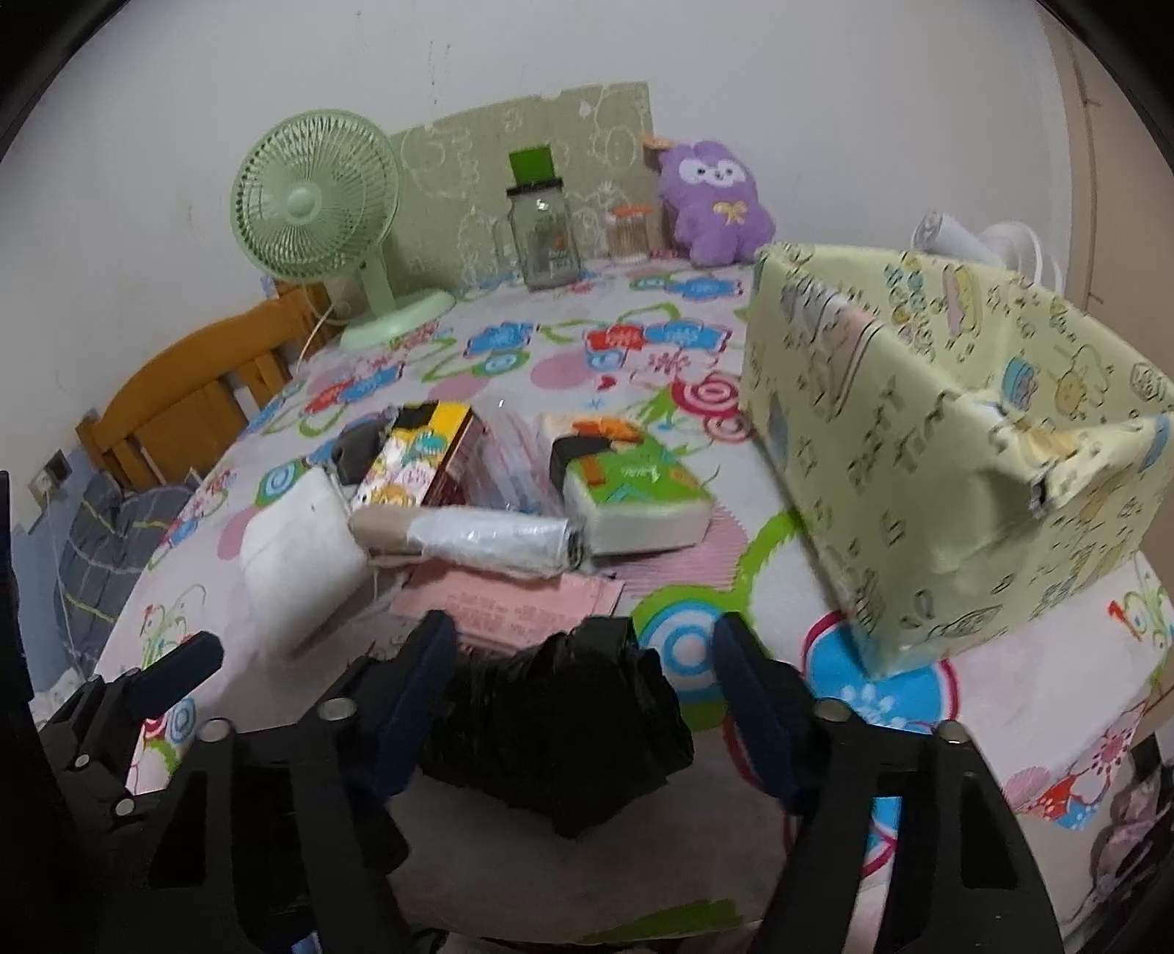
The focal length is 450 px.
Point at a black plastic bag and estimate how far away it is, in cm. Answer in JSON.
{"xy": [572, 726], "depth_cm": 9.4}
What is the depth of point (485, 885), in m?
0.095
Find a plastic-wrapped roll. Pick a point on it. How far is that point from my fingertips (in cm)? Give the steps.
Where the fingertips would meet: at (586, 627), depth ≈ 12.9 cm
Plastic-wrapped roll: at (499, 541), depth ≈ 16.0 cm
Forward = object depth - fingertip depth = 16.0 - 12.9 = 3.1 cm
Right of the fingertips ≈ -3.1 cm
Down from the fingertips ≈ -2.3 cm
Straight-line distance = √(forward² + right² + down²) = √(3.1² + (-3.1)² + (-2.3)²) = 5.0 cm
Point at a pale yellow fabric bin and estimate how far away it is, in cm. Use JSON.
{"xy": [963, 439], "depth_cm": 6.6}
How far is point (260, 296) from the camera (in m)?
0.583
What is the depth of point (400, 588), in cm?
19.3
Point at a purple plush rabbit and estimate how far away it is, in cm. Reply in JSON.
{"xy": [723, 223], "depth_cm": 46.1}
